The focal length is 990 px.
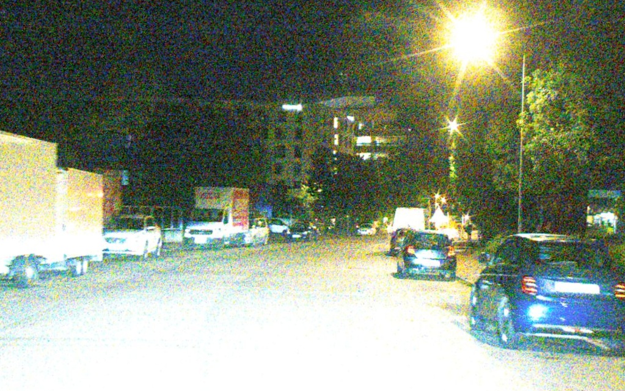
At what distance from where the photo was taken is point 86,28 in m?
39.5

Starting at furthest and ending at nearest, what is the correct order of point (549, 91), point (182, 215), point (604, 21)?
1. point (182, 215)
2. point (549, 91)
3. point (604, 21)

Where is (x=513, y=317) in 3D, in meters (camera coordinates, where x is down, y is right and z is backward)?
(1.56, 2.67, -13.38)

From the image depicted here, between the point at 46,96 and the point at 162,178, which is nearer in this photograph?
the point at 46,96

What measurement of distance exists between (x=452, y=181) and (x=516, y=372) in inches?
1974

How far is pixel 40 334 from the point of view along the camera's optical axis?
13.1 m

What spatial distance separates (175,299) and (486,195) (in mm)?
41645

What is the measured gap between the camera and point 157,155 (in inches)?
2350

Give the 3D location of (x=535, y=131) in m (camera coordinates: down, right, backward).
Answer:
(-2.33, 8.41, -38.22)

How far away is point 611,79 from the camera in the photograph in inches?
1038

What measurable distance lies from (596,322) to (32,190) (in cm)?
1272

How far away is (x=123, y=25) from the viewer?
3604 centimetres

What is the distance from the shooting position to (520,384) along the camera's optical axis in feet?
34.2

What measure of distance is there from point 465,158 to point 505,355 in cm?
4830

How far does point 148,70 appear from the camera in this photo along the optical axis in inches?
1503

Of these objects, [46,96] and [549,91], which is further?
[549,91]

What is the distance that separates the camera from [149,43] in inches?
1458

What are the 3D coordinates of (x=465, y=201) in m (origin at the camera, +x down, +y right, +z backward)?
(0.36, 9.21, -60.43)

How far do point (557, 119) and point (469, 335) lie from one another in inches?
890

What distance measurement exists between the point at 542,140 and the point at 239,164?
2640 centimetres

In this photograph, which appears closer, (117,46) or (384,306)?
(384,306)

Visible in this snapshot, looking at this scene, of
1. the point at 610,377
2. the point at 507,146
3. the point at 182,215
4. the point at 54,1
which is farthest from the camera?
the point at 182,215

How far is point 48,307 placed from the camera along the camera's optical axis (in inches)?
674
